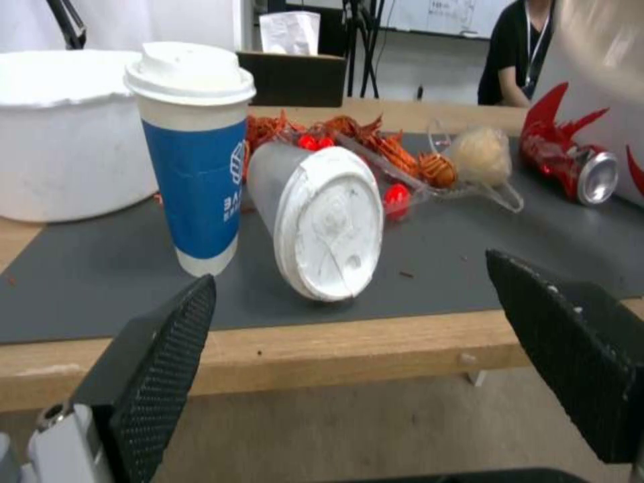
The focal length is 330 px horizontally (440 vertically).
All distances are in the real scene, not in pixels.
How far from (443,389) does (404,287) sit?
107.1cm

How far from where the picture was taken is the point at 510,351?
230 millimetres

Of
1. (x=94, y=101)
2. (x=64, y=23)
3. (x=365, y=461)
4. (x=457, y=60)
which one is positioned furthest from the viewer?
(x=457, y=60)

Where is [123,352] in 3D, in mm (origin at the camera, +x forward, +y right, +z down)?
(80, -49, 20)

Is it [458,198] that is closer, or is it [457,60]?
[458,198]

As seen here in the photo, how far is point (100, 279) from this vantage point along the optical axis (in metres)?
0.256

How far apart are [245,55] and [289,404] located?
0.831 metres

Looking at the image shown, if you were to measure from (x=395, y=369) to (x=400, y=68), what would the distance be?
2942mm

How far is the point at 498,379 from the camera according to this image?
49.04 inches

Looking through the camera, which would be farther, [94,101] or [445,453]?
[445,453]

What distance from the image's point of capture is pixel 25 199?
0.288 m

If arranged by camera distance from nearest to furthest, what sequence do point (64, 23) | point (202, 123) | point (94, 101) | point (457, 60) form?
point (202, 123), point (94, 101), point (64, 23), point (457, 60)

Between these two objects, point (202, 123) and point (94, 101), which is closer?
point (202, 123)

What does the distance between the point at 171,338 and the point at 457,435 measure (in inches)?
46.86

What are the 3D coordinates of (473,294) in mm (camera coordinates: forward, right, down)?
(267, 126, 31)

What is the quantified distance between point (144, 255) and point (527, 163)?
54.0 cm

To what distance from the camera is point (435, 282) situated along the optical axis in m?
0.276

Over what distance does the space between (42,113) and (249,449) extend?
0.917 meters

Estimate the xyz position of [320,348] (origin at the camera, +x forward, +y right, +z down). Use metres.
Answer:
(0.219, 0.000, 0.052)

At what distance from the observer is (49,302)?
0.235 metres

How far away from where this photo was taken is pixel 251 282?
0.263m

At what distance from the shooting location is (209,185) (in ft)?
0.747

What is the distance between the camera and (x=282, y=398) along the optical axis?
1.119m
